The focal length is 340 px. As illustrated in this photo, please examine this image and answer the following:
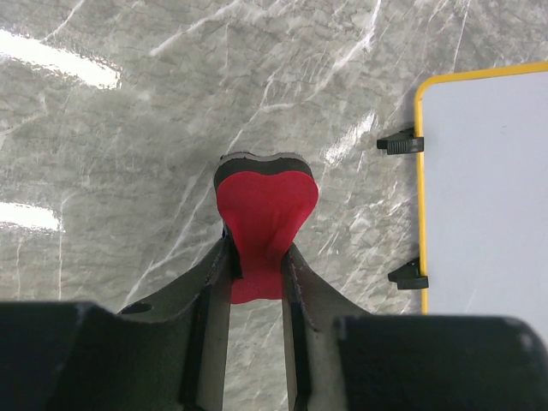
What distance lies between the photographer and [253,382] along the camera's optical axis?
1.059ft

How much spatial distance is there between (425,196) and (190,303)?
297 mm

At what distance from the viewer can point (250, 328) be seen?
30.4cm

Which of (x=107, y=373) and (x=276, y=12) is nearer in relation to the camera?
(x=107, y=373)

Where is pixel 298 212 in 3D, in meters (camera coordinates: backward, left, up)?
(-0.123, -0.009, -0.002)

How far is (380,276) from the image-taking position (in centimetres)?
36.3

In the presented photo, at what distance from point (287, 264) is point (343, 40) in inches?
8.79

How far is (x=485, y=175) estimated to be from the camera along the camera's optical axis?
28.6 cm

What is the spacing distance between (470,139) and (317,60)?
0.483 ft

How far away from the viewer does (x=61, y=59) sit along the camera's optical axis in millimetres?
194

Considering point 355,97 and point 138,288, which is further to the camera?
point 355,97

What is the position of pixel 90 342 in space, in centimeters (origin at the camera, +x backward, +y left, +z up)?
(-3.8, 2.1, -1.6)

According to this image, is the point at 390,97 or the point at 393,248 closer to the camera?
the point at 390,97

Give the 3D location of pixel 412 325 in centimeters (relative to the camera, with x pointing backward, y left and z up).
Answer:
(-3.6, -1.5, -1.3)

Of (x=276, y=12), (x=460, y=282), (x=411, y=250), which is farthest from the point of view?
(x=411, y=250)

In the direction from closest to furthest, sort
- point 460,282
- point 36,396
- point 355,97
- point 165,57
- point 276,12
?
point 36,396, point 165,57, point 276,12, point 355,97, point 460,282

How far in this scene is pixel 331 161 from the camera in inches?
11.67

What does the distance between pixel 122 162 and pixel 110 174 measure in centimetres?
1.1

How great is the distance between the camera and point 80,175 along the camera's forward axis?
0.214 meters

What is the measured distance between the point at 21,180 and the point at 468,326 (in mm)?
241

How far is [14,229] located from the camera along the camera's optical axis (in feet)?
0.674

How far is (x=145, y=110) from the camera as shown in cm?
22.1
